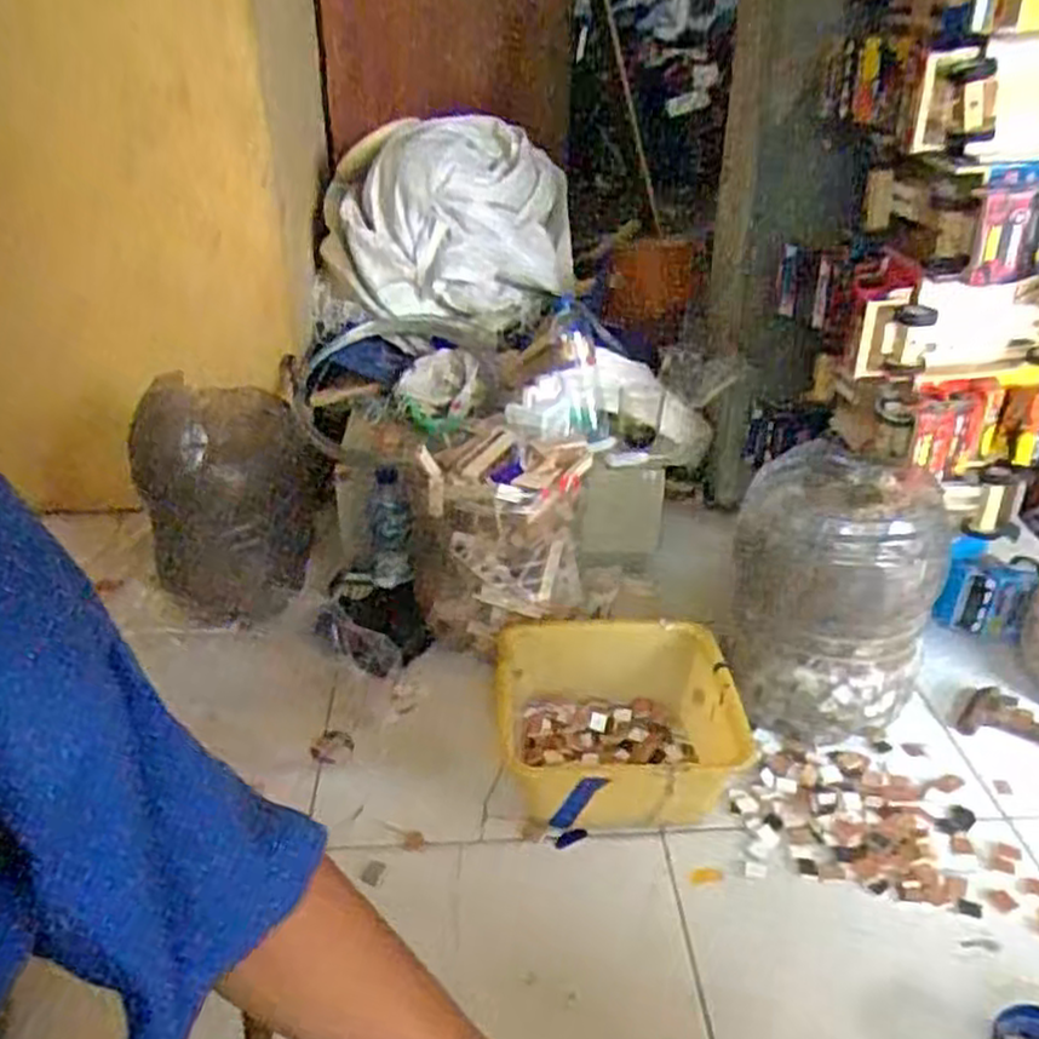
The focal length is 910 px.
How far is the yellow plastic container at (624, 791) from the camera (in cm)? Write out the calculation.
Edges: (496, 728), (751, 728)
Real span ≈ 30.2 cm
Apparent span = 751 − 496 = 255 px
Distance = focal length × real span ÷ apparent span = 910 × 30.2 ÷ 255 = 107.8 cm
